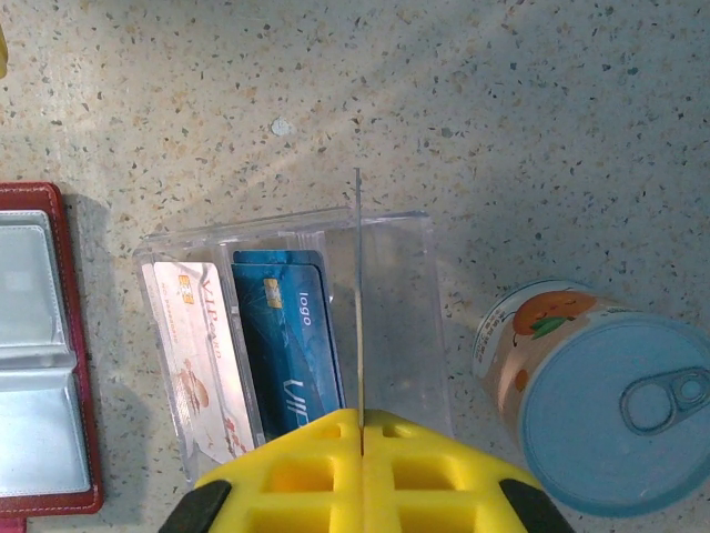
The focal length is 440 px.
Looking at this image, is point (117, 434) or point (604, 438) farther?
point (117, 434)

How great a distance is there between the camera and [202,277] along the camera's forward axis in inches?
6.07

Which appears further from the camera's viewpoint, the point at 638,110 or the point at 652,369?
the point at 638,110

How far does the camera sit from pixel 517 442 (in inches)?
5.98

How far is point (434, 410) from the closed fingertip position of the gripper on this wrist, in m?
0.127

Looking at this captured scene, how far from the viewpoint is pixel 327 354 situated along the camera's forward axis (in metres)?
0.140

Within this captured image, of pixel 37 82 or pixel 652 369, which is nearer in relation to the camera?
pixel 652 369

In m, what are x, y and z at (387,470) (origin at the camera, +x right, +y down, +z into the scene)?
(0.005, 0.030, 0.066)

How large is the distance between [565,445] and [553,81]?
147 millimetres

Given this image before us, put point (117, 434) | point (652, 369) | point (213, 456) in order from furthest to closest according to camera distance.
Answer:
point (117, 434) → point (213, 456) → point (652, 369)

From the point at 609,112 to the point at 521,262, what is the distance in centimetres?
7.5

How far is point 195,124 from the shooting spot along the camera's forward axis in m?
0.184

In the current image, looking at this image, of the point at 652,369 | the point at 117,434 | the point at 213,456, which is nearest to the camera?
the point at 652,369

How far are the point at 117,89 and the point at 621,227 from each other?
0.229 metres

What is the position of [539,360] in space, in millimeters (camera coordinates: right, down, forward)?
(62, 30, 147)

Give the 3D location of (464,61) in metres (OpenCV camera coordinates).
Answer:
(0.046, -0.089, 0.183)

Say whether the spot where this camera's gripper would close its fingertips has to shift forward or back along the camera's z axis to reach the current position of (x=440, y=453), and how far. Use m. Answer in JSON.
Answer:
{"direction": "back", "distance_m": 0.023}

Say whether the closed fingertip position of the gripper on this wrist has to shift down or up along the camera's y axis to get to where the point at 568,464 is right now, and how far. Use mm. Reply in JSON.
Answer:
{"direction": "down", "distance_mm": 34}

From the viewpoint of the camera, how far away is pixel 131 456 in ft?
0.691

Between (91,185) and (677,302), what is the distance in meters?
0.273

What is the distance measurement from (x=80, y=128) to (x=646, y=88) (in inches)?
9.59

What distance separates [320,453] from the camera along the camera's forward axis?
71mm

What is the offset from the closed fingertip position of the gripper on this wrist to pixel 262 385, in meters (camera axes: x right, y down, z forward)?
(-0.037, 0.009, 0.072)

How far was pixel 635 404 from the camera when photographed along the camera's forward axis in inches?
5.83

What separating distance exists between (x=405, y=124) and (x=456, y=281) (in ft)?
0.240

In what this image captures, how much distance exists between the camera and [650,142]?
190 millimetres

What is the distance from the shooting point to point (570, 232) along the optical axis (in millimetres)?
197
